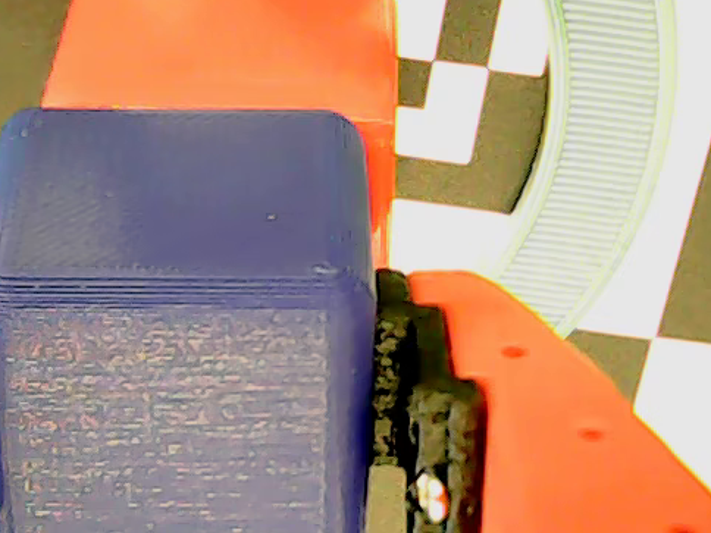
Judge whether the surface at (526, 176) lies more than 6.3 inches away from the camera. No.
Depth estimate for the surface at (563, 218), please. The depth is 3.0 inches.
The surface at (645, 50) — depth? Its depth is about 2.8 inches.
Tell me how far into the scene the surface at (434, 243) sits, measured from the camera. It's about 3.1 inches away.
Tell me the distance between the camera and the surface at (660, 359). Close to 3.2 inches.
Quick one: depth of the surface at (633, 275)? Around 3.1 inches.
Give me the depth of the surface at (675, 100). The surface at (675, 100) sits about 2.9 inches away.
